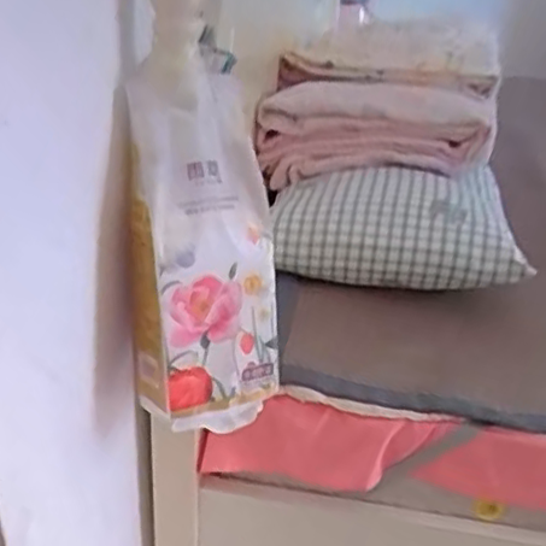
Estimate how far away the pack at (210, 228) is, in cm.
75.8
